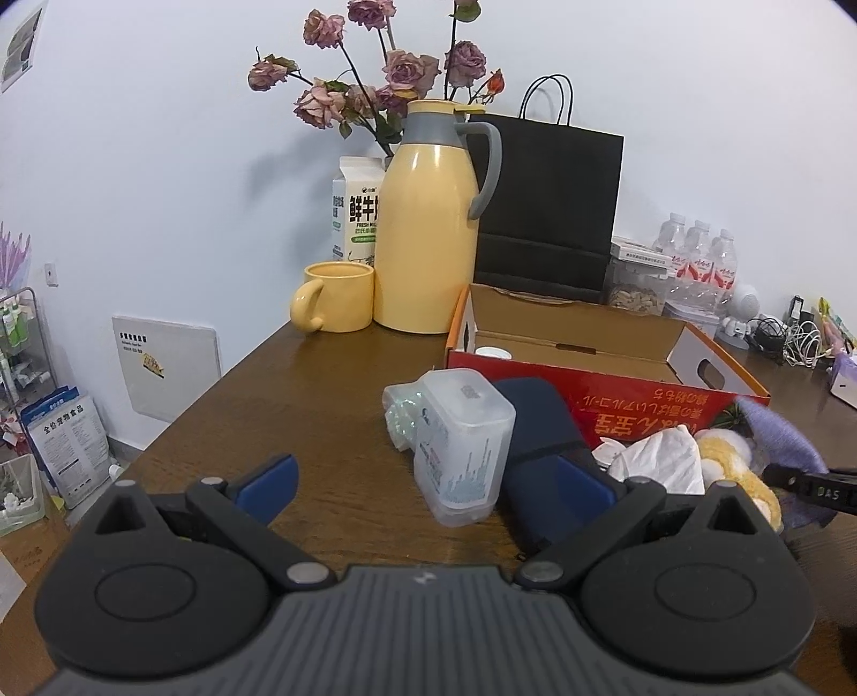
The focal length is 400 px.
Which way should the camera pan to push the cardboard box at x=629, y=351 out of the frame as quickly as possible: right or left?
1) left
2) right
=> 1
If something struck the cardboard box at x=629, y=351 on its right as seen in the photo, would the cardboard box at x=629, y=351 move toward the edge or the middle of the frame?
1) the middle
2) the edge
=> 1
